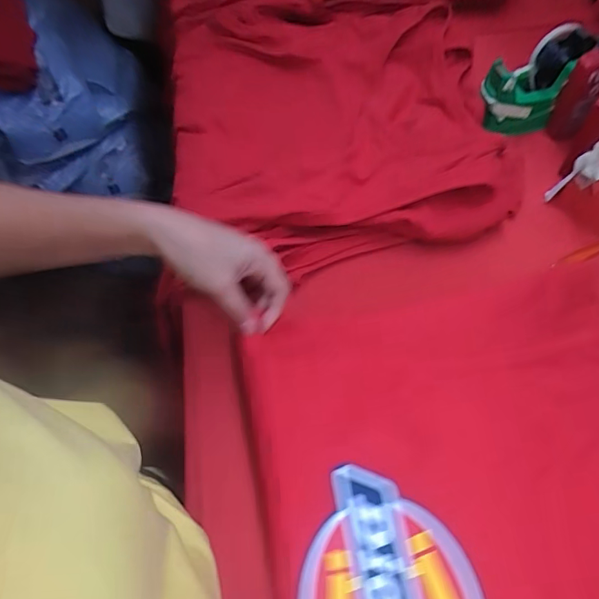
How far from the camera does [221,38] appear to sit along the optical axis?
2.261ft

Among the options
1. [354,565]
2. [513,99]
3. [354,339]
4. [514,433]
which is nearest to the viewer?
[354,565]

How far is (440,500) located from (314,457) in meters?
0.12

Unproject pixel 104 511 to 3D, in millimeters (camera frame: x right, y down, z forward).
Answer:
(-94, 105, 219)

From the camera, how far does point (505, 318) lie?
433 millimetres

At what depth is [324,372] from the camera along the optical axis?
0.40m

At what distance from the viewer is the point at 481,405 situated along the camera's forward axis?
392 mm

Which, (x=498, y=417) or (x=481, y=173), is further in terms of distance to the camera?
(x=481, y=173)

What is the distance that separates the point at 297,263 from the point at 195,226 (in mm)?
140

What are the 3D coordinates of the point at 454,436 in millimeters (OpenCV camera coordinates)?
(142, 125, 385)

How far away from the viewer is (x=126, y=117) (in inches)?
49.02

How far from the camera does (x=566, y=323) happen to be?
16.56 inches

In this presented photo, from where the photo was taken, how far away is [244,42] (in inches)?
27.11

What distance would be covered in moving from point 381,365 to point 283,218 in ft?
0.62

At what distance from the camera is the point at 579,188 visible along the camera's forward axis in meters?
0.49

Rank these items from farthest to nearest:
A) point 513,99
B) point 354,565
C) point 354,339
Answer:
point 513,99
point 354,339
point 354,565

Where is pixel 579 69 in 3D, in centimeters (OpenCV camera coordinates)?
(31.8, -25.6, 51.1)

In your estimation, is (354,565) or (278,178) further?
(278,178)

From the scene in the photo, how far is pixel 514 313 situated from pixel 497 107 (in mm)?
284

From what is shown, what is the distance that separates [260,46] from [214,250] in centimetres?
42.5

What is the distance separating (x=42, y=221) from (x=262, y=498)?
0.940 ft

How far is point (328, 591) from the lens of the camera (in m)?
0.32

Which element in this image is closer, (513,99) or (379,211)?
(379,211)
